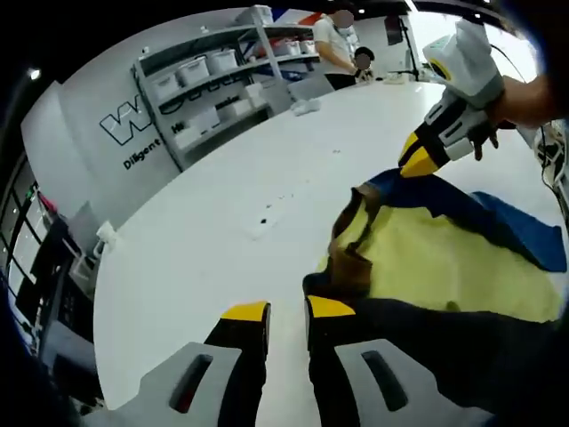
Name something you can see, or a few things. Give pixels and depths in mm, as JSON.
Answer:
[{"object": "white table", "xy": [222, 222], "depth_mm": 322}]

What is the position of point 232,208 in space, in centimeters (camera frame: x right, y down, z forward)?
(-10.5, -0.9, 34.6)

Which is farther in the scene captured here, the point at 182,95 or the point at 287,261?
the point at 182,95

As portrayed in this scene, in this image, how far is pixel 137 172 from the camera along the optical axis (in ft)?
5.47

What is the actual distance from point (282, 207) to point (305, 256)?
0.11 metres

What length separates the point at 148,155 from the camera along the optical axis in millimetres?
1720

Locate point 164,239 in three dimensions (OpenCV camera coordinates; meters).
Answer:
(-0.269, 0.058, 0.347)

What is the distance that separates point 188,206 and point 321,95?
1.22m

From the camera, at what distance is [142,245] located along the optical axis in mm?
367

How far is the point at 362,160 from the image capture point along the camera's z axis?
33.8 centimetres

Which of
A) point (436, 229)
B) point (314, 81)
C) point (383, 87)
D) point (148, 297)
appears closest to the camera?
point (436, 229)

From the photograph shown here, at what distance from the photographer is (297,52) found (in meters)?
2.10

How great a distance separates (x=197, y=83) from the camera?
1.36m

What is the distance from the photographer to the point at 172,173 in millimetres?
1987

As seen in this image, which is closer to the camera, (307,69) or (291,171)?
(291,171)

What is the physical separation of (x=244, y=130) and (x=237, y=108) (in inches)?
19.86

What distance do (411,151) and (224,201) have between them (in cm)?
34.6

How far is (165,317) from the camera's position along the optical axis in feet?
0.65
